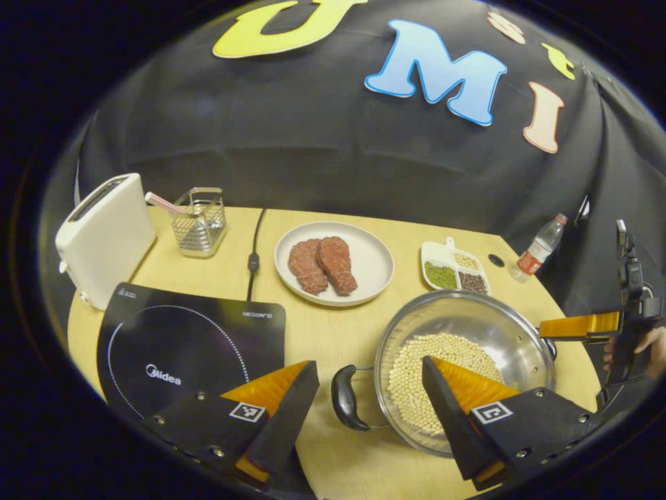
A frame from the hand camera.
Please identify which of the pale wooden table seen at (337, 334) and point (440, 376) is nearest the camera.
Point (440, 376).
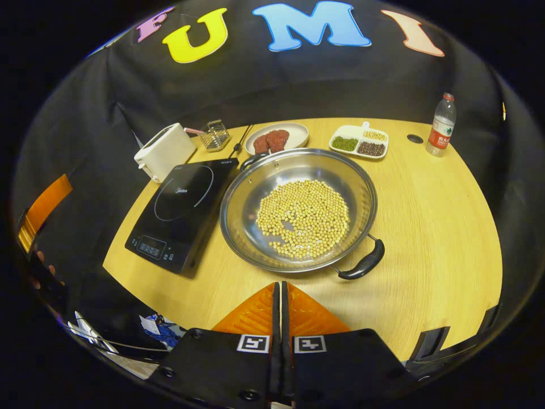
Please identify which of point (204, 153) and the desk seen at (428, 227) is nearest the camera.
The desk seen at (428, 227).
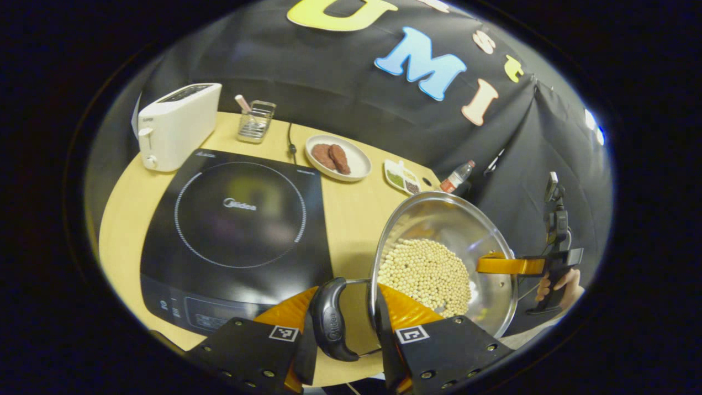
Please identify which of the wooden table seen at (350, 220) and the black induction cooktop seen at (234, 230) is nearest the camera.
The black induction cooktop.
